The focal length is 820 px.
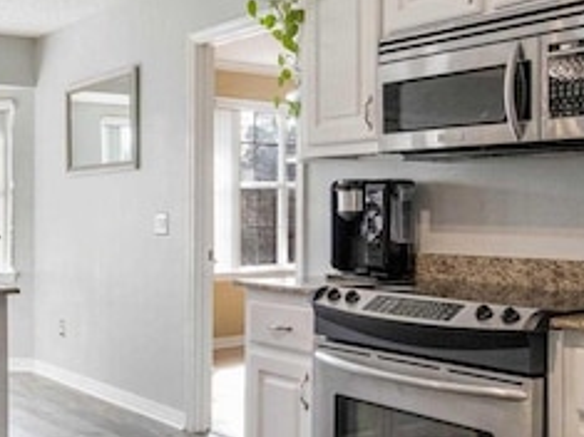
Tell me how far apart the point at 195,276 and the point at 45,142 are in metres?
2.09

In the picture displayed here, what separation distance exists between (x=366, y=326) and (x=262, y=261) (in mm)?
4904

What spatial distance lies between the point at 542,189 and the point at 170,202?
2247 mm

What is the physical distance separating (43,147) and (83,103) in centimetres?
66

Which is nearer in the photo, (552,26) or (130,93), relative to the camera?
(552,26)

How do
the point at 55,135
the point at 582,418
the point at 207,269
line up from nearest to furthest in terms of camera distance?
the point at 582,418
the point at 207,269
the point at 55,135

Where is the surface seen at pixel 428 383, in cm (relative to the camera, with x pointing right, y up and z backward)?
(36, -46, -236)

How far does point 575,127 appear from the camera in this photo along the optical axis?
2.37 metres

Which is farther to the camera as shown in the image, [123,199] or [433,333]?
[123,199]

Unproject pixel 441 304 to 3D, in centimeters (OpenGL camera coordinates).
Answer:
(40, -24, -237)

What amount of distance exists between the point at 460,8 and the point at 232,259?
4735 millimetres

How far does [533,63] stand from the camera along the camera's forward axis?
2473mm

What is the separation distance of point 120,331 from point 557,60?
10.8 ft

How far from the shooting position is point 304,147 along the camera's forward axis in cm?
325

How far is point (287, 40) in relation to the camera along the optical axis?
10.9 feet

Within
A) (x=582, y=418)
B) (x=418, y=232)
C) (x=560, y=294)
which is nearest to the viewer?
(x=582, y=418)

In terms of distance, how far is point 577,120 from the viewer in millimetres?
2366

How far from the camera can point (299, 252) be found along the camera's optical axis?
365 centimetres

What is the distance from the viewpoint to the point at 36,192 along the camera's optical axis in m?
5.93

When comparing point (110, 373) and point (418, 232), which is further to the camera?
point (110, 373)

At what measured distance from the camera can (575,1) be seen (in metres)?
2.38

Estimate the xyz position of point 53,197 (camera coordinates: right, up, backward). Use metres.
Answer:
(-1.71, 0.15, -5.69)

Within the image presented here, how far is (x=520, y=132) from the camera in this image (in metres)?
2.49
